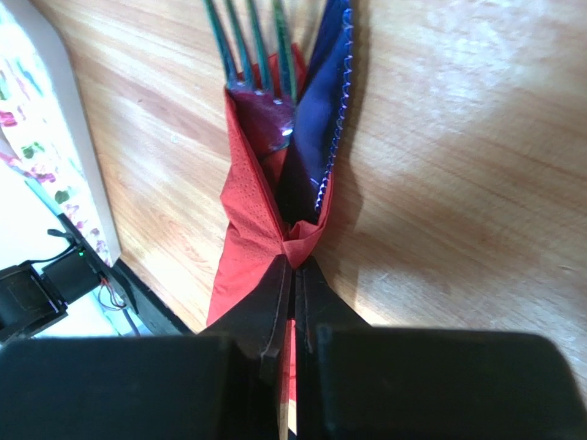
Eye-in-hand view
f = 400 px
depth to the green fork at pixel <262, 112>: 11.8 cm
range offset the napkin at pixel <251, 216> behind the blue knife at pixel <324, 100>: 4.1 cm
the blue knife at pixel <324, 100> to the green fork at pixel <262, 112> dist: 2.5 cm
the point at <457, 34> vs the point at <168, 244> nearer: the point at <457, 34>
